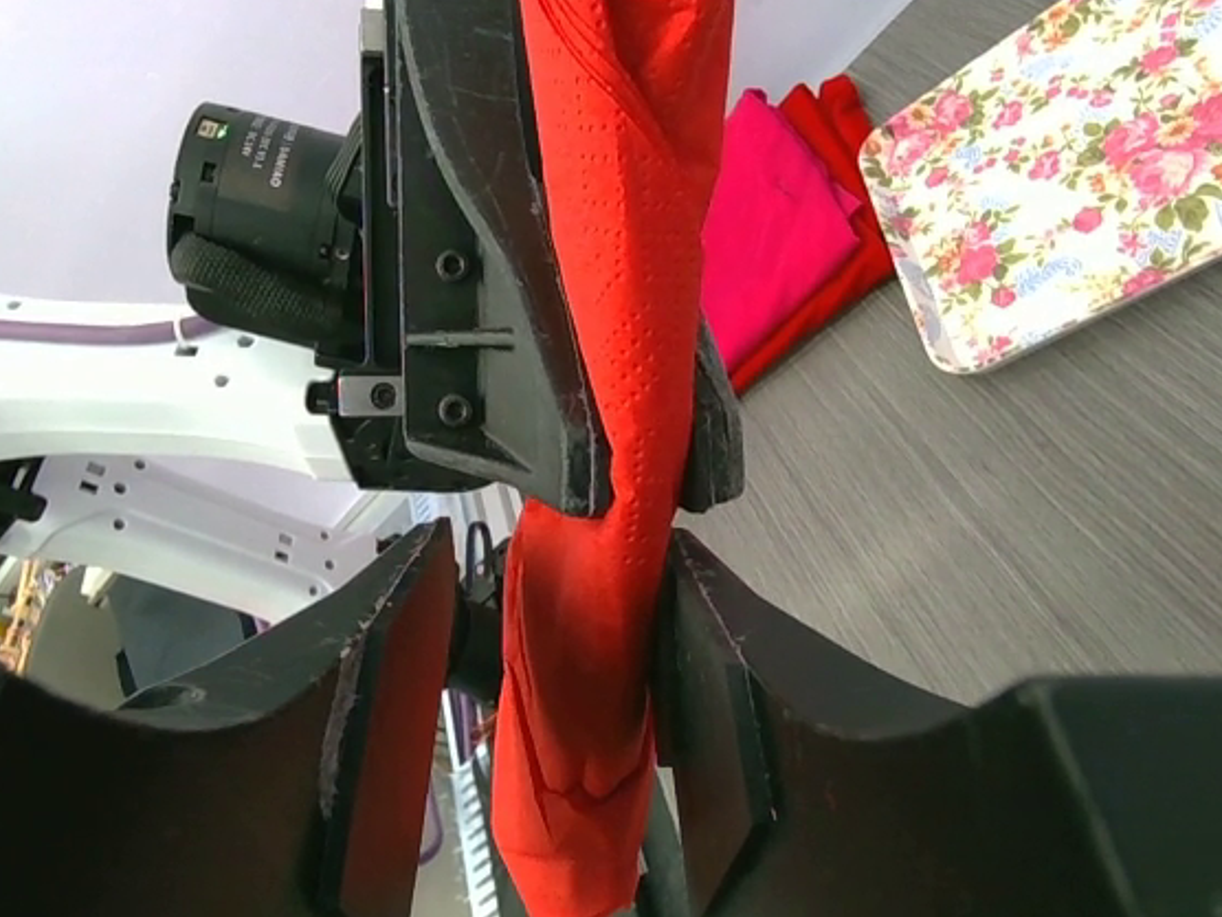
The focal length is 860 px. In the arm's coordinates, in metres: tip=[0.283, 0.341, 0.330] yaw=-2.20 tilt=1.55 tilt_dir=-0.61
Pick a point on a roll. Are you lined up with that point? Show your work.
Roll: pixel (616, 663)
Where the gripper would land if it went straight down: (547, 544)
Error right in the picture: about 0.015 m
Error up in the picture: about -0.026 m
Picture right, in the arm's axes = (cos(yaw), sin(yaw)) = (cos(-2.20), sin(-2.20)) = (-0.589, -0.808)
Picture up, in the arm's axes = (-sin(yaw), cos(yaw)) = (0.808, -0.589)
Move = error right * picture right + error up * picture up = 0.015 * (-0.589, -0.808) + (-0.026) * (0.808, -0.589) = (-0.030, 0.003) m
Goal = tip + move = (0.283, 0.341) + (-0.030, 0.003) = (0.253, 0.344) m
Length of the move = sqrt((-0.030)^2 + 0.003^2) = 0.030 m
Lined up (within 0.02 m)? 0.030 >= 0.02, so no
